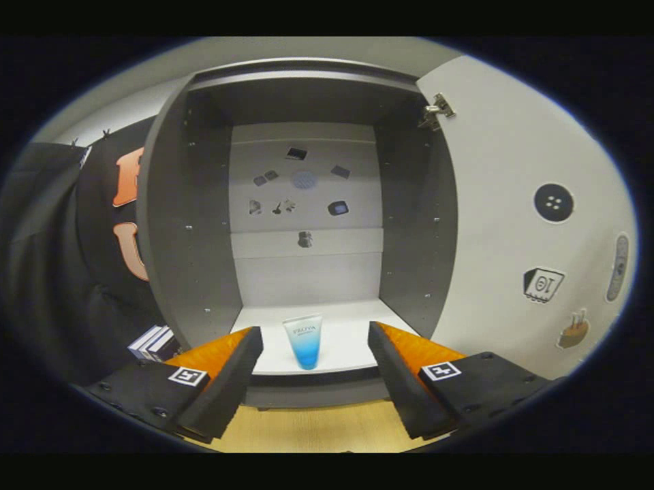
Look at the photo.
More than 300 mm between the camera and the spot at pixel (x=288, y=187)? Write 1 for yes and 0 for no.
1
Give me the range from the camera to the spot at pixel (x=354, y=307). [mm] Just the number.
540
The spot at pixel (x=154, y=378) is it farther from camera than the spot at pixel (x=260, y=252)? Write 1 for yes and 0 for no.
0
